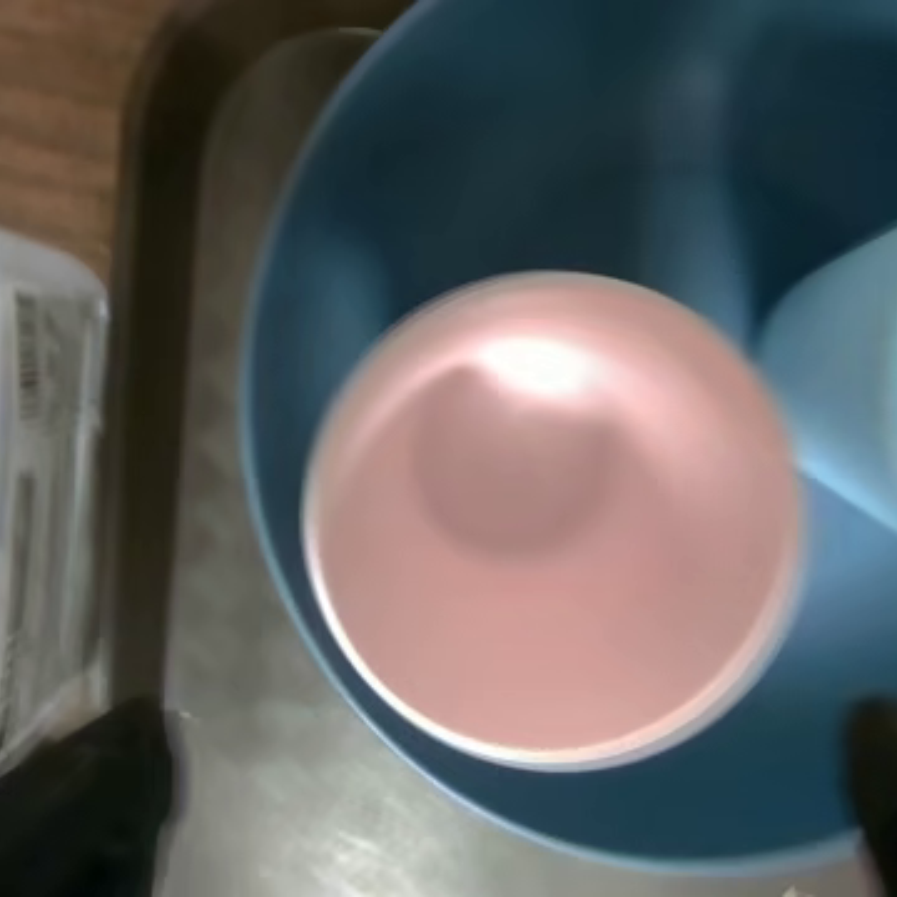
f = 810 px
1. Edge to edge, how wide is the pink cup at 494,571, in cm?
Looks like 7.5 cm.
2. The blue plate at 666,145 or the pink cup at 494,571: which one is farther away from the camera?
The blue plate is deeper.
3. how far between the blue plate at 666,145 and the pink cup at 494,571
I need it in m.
Best guess: 0.126 m.
